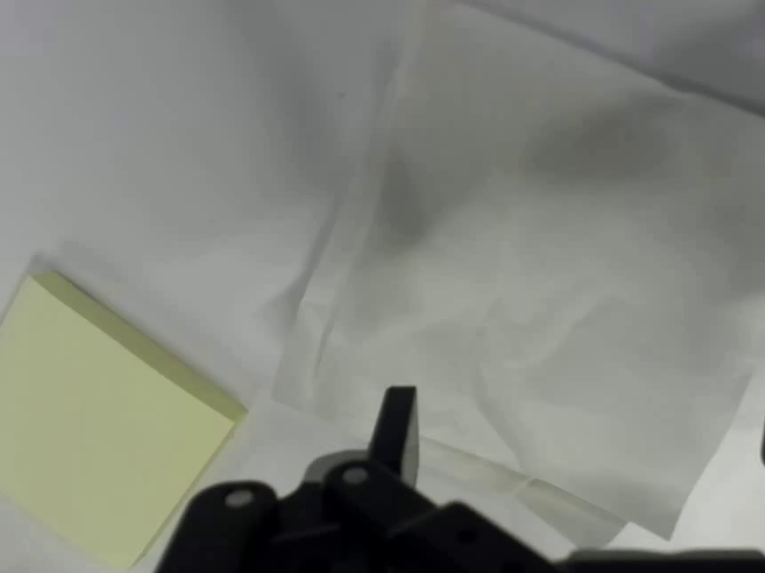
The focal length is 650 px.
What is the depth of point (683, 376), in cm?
19.9
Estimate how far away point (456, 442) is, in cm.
21.2
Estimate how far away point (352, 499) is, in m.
0.11
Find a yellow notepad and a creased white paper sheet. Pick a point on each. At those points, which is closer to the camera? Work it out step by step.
Yellow notepad: at (92, 426), depth ≈ 21.7 cm
Creased white paper sheet: at (585, 220), depth ≈ 18.8 cm
Compare the depths: 18.8 < 21.7
Closer to the camera: creased white paper sheet
